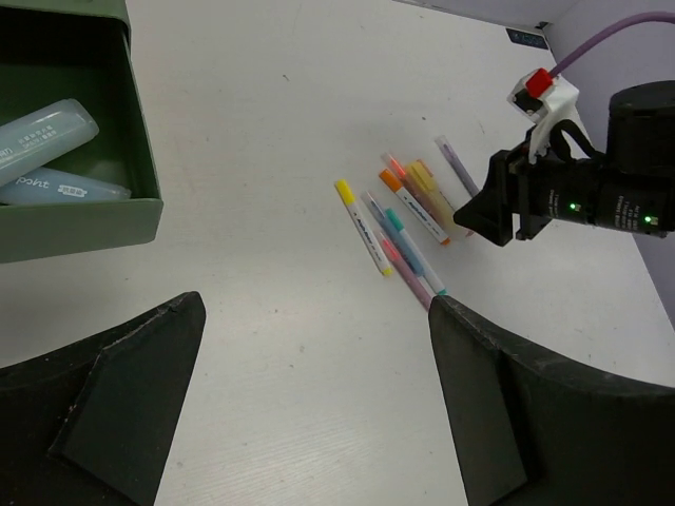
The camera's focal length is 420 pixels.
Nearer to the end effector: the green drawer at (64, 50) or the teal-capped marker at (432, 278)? The green drawer
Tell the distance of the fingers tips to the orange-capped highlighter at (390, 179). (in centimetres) Approximately 39 cm
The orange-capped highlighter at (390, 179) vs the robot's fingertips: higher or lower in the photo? Higher
